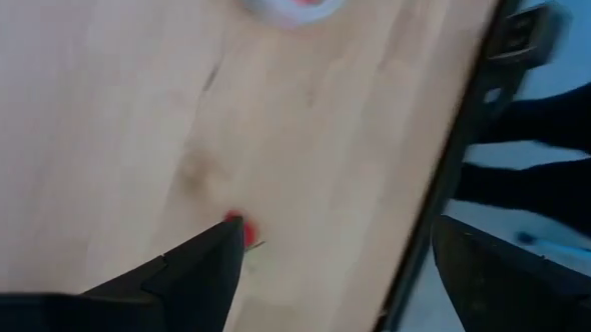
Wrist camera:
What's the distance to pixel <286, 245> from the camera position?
0.305 metres
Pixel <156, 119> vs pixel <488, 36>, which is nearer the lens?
pixel <156, 119>
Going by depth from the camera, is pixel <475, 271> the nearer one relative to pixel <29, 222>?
yes
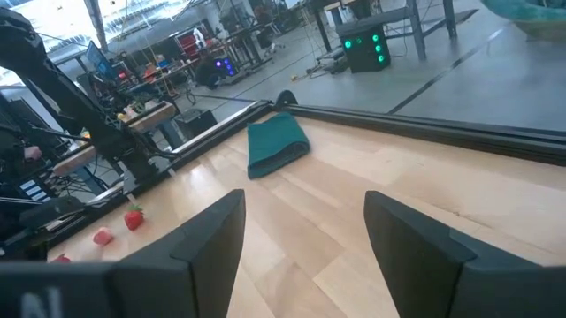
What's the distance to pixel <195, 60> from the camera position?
4.522 metres
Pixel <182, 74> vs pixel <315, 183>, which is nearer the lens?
pixel <315, 183>
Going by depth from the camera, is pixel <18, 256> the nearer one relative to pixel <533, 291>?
no
